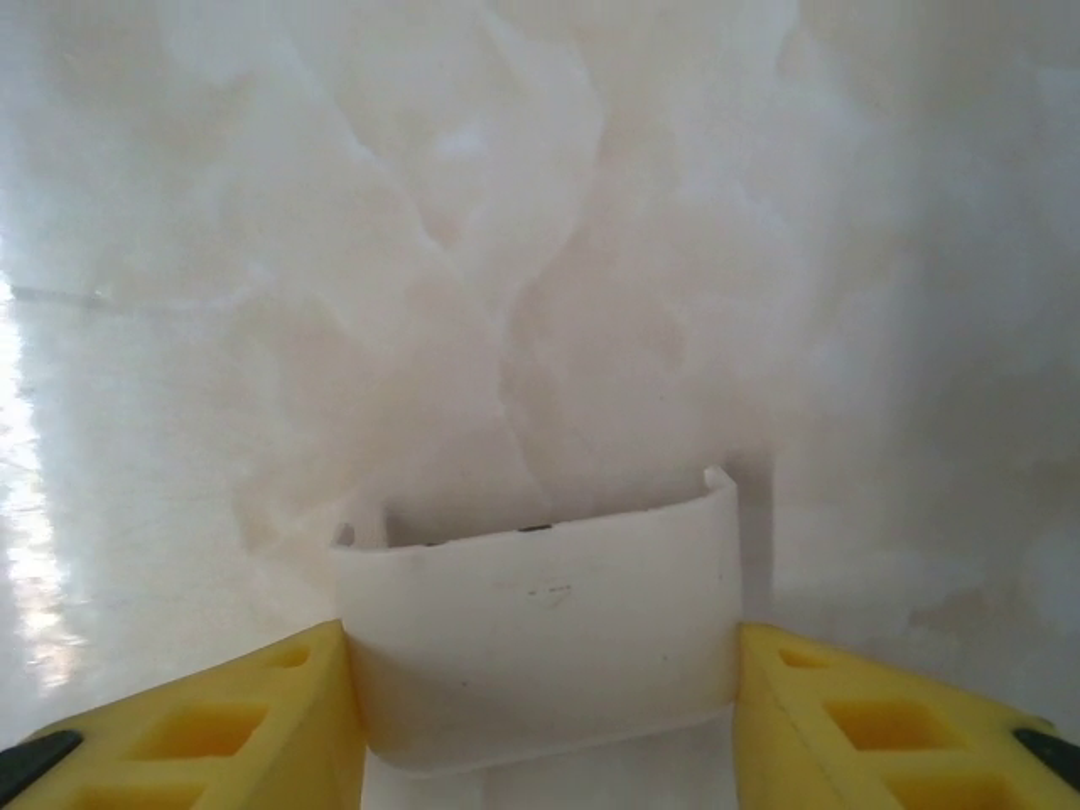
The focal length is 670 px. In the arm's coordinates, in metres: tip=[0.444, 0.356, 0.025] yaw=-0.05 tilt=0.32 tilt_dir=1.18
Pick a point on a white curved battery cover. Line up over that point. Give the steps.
White curved battery cover: pixel (540, 633)
Where the gripper would land: (544, 663)
Offset right in the image ~ -0.001 m
Offset up in the image ~ 0.008 m
Image right, in the arm's axes = (cos(yaw), sin(yaw)) = (cos(-0.05), sin(-0.05)) = (0.999, -0.050)
Image up, in the arm's axes = (-sin(yaw), cos(yaw)) = (0.050, 0.999)
Move = offset right * image right + offset up * image up = -0.001 * (0.999, -0.050) + 0.008 * (0.050, 0.999) = (-0.001, 0.008) m
Target = tip + move = (0.444, 0.356) + (-0.001, 0.008) = (0.443, 0.364) m
Length of the move = sqrt((-0.001)**2 + 0.008**2) = 0.008 m
Lined up already (within 0.02 m)? 0.008 < 0.02, so yes
